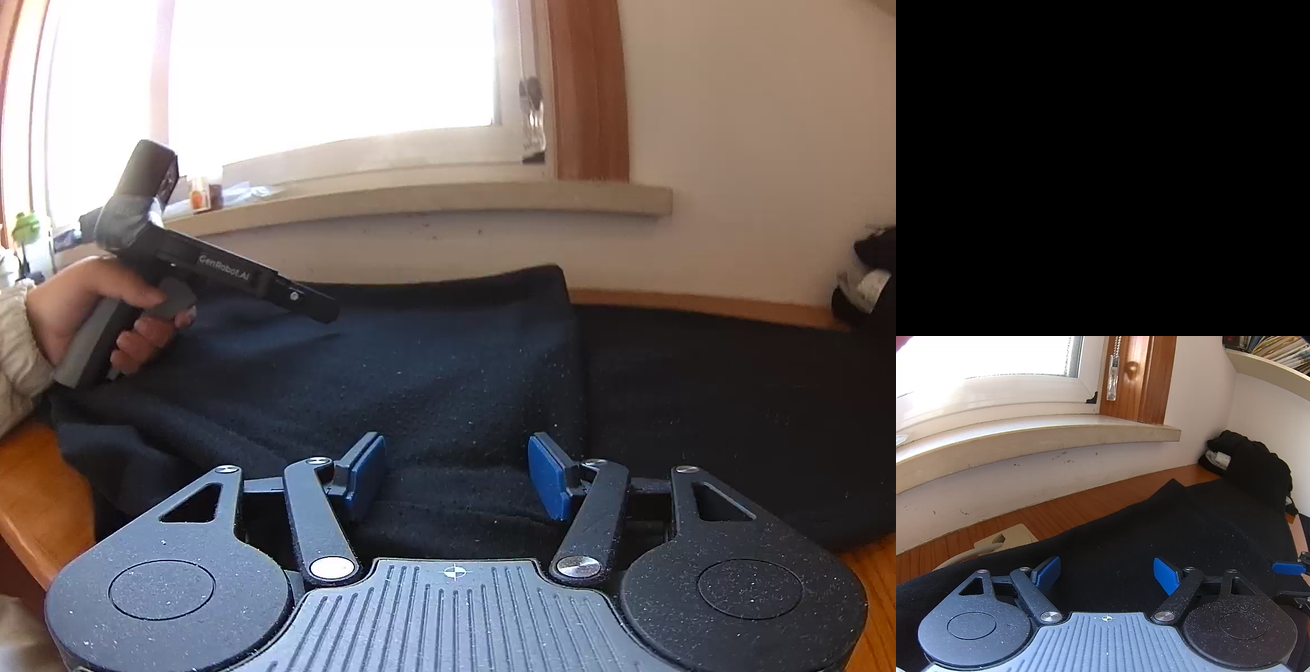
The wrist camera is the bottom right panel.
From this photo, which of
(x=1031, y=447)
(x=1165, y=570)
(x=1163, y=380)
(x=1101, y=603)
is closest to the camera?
(x=1165, y=570)

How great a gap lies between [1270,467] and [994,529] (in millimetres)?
685

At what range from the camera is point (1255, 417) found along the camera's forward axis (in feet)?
1.848

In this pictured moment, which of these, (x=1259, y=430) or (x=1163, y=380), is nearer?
(x=1163, y=380)

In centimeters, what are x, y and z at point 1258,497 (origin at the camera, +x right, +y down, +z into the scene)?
(41.6, -4.4, 41.5)

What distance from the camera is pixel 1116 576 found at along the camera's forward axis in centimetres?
16.8

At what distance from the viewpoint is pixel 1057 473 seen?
0.852 feet

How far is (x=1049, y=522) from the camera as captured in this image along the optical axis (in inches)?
9.04

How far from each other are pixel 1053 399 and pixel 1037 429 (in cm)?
16.2

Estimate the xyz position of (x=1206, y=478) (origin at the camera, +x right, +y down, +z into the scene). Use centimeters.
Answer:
(27.4, -9.8, 48.1)

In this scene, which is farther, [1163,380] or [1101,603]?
[1163,380]

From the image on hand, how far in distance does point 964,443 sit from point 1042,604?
14.7 cm

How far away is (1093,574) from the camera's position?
6.53 inches

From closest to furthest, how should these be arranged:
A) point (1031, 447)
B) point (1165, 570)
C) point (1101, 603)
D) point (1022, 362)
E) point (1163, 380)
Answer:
point (1165, 570) → point (1101, 603) → point (1031, 447) → point (1022, 362) → point (1163, 380)

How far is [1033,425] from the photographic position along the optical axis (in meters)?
0.181

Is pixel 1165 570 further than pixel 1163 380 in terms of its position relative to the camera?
No

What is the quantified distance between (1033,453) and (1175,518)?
19.3 cm

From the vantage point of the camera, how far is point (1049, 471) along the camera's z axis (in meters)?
0.250

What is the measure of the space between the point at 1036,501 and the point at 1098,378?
0.266 meters

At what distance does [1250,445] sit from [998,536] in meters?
0.724

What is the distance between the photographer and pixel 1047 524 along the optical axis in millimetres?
227

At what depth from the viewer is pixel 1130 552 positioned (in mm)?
194

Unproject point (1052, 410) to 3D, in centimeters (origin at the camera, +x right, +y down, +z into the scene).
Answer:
(-9.6, -17.9, 29.3)
